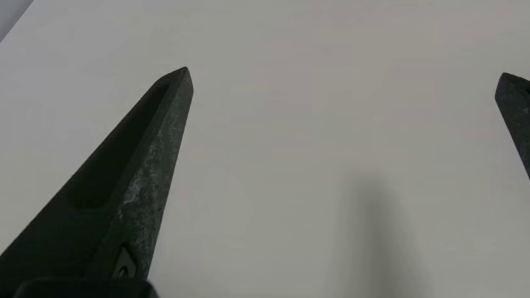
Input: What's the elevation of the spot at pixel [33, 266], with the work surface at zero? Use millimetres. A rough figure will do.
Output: About 123 millimeters.
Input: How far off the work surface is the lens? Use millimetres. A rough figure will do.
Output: About 182 millimeters.
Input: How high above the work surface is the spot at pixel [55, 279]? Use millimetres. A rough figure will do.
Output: About 123 millimeters.
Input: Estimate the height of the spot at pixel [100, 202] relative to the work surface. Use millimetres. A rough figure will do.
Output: About 119 millimeters.
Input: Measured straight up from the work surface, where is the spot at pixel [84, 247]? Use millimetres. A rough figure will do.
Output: About 122 millimeters.
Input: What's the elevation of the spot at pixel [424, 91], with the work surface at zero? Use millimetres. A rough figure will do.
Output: About 0 millimeters.
